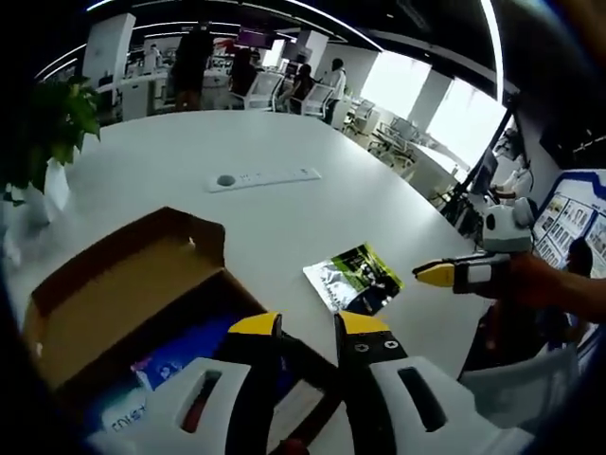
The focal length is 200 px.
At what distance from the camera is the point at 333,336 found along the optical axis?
0.240 m

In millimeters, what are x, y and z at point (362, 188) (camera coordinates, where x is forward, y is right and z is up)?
(573, 153, 113)

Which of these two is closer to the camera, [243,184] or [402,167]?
[243,184]

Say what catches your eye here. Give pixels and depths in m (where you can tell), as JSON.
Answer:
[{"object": "open shoe box", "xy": [123, 294]}, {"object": "white table", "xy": [284, 218], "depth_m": 0.375}]

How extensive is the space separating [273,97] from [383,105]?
3.568 meters

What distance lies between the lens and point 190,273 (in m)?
0.162

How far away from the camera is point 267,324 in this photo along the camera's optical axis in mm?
90

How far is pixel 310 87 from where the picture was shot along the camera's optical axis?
7.996 ft

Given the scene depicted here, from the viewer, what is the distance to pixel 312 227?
38.0 centimetres

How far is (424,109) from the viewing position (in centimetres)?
364.8

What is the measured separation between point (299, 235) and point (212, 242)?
193mm

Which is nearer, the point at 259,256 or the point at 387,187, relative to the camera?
the point at 259,256

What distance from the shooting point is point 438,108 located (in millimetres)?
3388

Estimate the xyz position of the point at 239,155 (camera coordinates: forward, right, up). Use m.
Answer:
(0.488, -0.191, 0.187)

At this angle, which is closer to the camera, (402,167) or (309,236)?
(309,236)

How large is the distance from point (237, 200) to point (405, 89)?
214.95 inches

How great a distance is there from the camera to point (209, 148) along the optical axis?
473mm

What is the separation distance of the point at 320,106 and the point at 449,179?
7.208 ft
